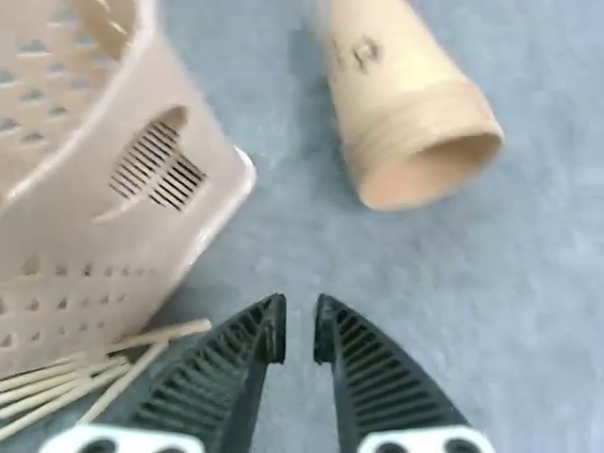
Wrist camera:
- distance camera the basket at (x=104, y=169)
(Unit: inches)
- ~5.5 inches
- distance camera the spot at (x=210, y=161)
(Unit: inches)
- ~8.2 inches
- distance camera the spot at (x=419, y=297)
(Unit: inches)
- ~9.4 inches
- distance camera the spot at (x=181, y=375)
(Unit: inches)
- ~3.7 inches
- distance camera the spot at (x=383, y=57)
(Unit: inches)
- ~7.8 inches
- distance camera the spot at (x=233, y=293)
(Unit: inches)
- ~10.0 inches
